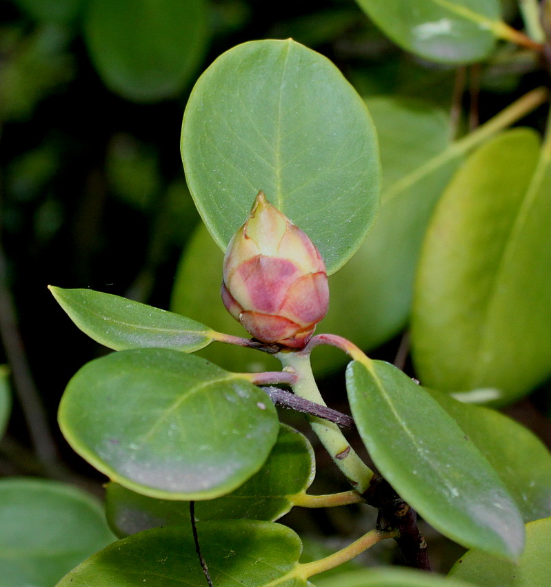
Question: between point column 430, row 483 and the green stem at column 325, row 427 which is further from camera
Answer: The green stem at column 325, row 427.

Question: How far does point column 396, row 422 lie from the point of view of this shot?
Answer: Roughly 0.201 metres.

Question: Range to the branch at column 307, row 407?
Answer: Roughly 0.205 metres.

Question: Looking at this photo, what's the depth of point column 229, row 424?
Answer: Roughly 0.190 metres.

